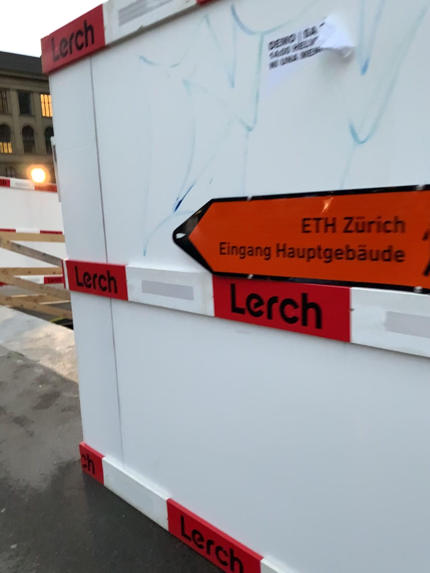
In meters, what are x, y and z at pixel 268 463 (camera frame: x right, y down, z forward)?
(0.18, 0.61, 1.57)

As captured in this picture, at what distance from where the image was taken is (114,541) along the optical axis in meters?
1.92

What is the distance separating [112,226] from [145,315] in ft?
1.32

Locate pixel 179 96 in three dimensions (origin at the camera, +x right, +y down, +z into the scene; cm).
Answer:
(-12, -62, 160)

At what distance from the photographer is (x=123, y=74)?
178 centimetres

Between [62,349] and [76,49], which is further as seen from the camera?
[62,349]

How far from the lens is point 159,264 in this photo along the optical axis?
1802mm

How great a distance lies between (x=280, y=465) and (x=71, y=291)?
130 centimetres

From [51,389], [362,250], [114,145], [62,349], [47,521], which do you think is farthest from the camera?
[62,349]

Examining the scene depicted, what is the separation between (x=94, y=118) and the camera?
1.96 metres

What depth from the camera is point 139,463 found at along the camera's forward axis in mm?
2139

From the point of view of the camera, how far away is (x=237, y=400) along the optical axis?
1614mm

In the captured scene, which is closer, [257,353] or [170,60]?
[257,353]

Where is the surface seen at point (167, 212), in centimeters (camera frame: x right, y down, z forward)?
(-17, -25, 172)

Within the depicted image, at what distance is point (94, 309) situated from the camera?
220cm

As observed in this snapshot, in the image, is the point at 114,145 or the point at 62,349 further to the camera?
the point at 62,349

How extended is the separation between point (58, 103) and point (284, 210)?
1.34m

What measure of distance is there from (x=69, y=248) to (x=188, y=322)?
0.82 metres

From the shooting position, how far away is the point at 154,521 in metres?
2.06

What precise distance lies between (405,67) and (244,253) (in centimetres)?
64

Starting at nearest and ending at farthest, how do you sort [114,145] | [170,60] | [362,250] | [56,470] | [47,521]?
[362,250], [170,60], [114,145], [47,521], [56,470]

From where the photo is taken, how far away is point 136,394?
2.06 m

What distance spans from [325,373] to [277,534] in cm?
66
